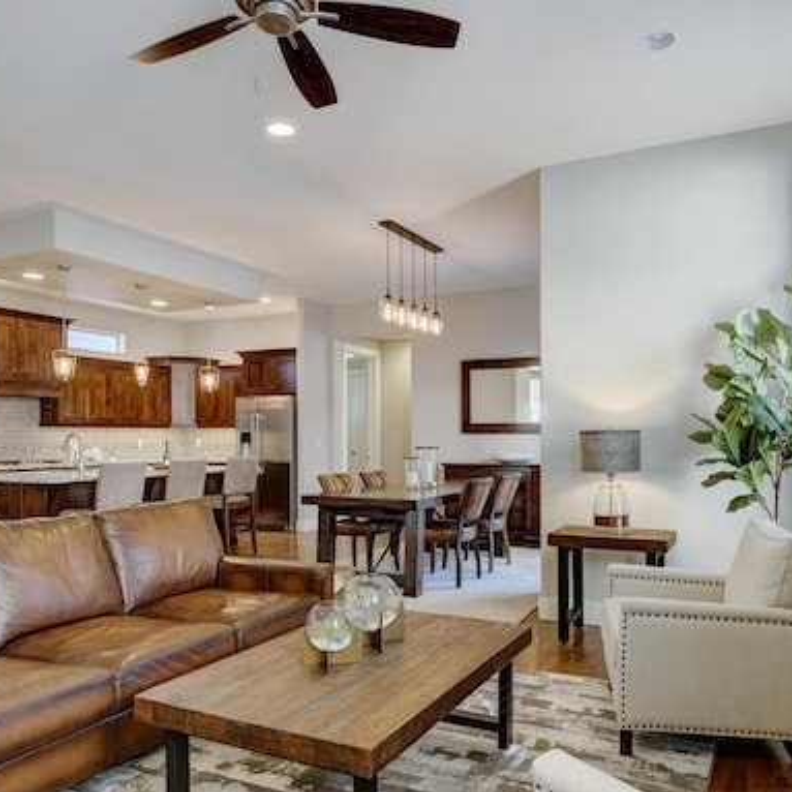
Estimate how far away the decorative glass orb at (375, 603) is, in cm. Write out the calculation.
Edges: (341, 603), (402, 603)
Actual size ≈ 21.0 cm
Size in pixels = 402 − 341 = 61 px
Focal length ≈ 700 px
Depth = focal length × actual size ÷ size in pixels = 700 × 21.0 ÷ 61 = 241.0 cm
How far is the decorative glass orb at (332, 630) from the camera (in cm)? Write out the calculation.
Edges: (329, 601), (329, 654)
Actual size ≈ 16.9 cm
Size in pixels = 654 − 601 = 53 px
Depth = focal length × actual size ÷ size in pixels = 700 × 16.9 ÷ 53 = 223.2 cm
